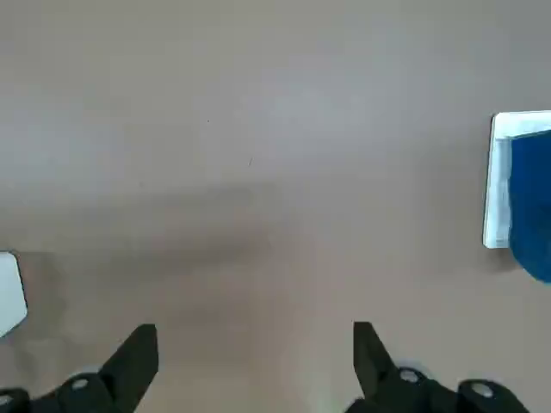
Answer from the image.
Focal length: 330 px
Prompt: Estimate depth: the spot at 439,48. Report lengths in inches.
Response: 21.3in

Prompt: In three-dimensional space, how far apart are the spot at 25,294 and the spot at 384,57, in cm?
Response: 76.9cm

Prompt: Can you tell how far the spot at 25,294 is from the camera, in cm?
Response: 61.8cm

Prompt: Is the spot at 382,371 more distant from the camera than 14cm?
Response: no

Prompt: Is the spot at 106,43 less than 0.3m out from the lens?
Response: no

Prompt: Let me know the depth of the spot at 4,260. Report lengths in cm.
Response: 57.7cm

